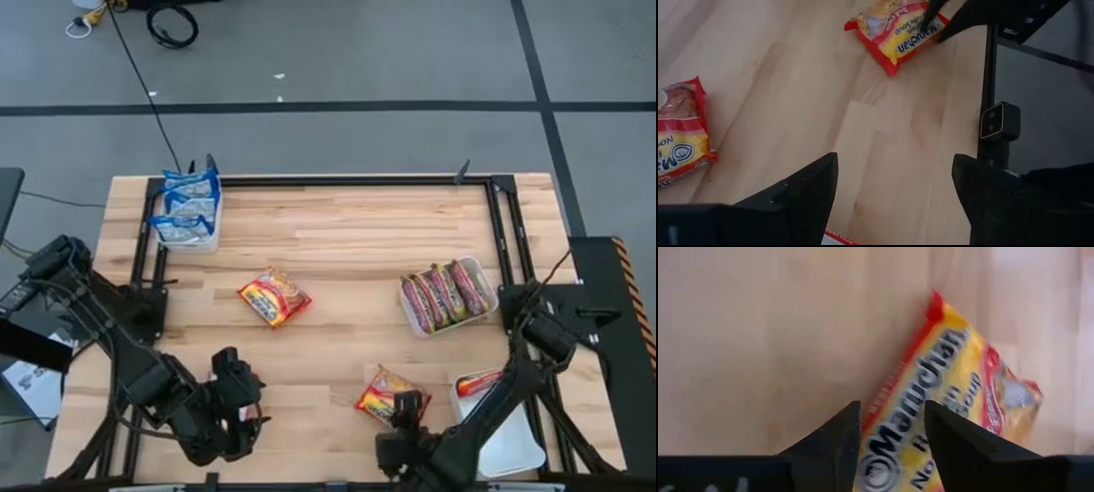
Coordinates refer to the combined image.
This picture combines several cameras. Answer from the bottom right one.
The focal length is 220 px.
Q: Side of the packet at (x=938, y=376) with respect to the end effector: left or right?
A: Pretty sure it's right.
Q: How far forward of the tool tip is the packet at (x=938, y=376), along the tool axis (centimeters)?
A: Roughly 1.1 centimeters.
